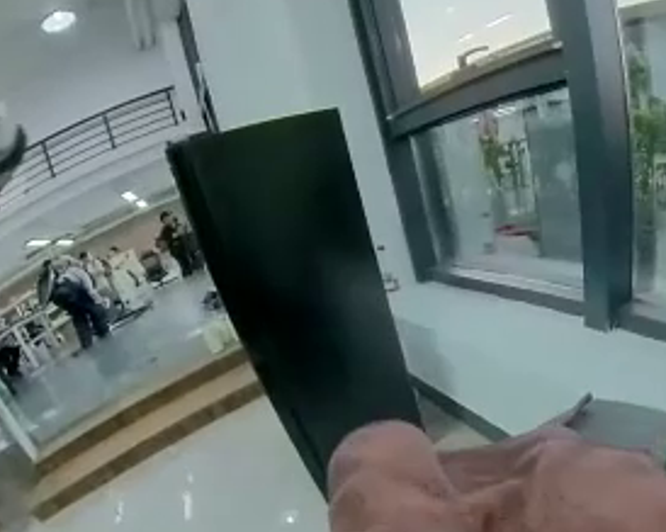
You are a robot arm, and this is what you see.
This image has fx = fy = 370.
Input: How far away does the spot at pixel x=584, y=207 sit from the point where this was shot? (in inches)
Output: 30.0
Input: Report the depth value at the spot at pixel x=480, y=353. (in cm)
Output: 92.8
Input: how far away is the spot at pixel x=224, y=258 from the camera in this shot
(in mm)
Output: 863
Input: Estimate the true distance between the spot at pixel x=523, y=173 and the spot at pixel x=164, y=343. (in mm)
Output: 2903
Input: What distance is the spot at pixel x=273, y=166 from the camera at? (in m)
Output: 0.892
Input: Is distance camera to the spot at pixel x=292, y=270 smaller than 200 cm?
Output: Yep.
